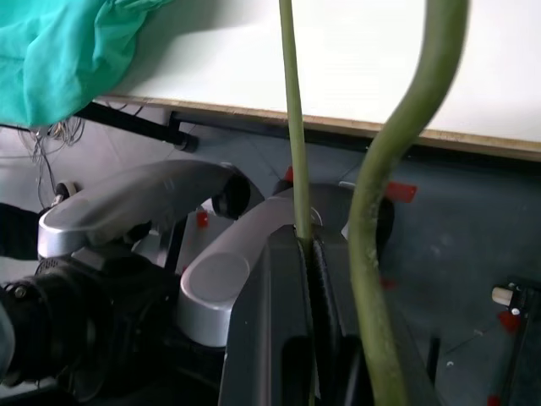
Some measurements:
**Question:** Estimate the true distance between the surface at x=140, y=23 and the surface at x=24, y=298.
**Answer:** 218 mm

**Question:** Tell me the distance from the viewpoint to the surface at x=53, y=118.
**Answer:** 254 mm

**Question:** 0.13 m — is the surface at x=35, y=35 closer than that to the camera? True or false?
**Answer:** false

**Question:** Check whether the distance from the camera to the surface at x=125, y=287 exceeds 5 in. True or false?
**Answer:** true

